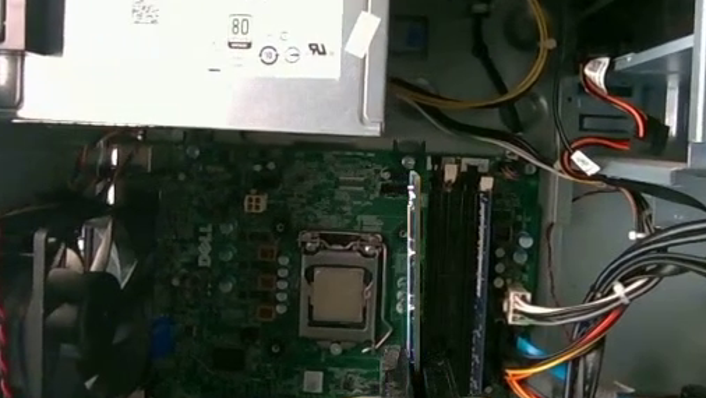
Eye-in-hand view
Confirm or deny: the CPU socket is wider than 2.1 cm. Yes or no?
yes

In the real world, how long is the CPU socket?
7 cm

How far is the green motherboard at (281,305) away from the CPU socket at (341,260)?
4 cm

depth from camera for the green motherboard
33 cm

